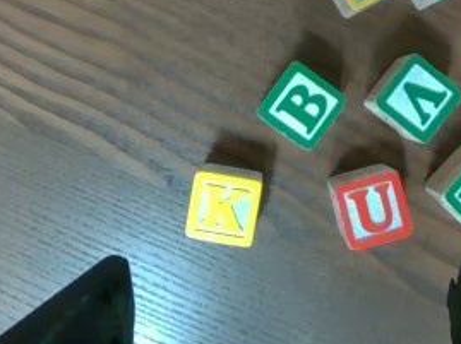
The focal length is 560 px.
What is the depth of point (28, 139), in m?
0.272
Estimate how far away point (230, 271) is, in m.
0.276
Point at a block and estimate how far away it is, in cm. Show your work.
Position in the image: (365, 189)
Opposite edges: (361, 168), (380, 245)
Apparent span = sqrt((380 - 361)**2 + (245 - 168)**2) = 79 px
Physical span ~ 3.5 cm
Distance from the camera = focal length * physical span / apparent span = 560 * 3.5 / 79 = 24.8 cm
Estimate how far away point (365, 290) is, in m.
0.279
